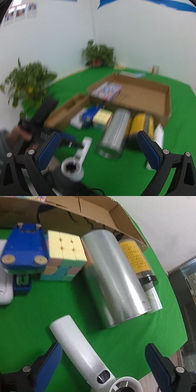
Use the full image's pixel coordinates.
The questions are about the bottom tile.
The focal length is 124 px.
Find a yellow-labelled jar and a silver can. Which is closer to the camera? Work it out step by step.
Yellow-labelled jar: pixel (135, 259), depth ≈ 24.1 cm
Silver can: pixel (113, 287), depth ≈ 17.8 cm
Comparison: 17.8 < 24.1
Closer to the camera: silver can
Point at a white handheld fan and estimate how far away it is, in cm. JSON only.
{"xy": [90, 357], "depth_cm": 14.4}
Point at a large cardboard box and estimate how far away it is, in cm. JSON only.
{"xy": [98, 213], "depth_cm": 38.6}
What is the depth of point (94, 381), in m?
0.134
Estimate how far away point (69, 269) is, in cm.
17.1
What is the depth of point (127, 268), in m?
0.187
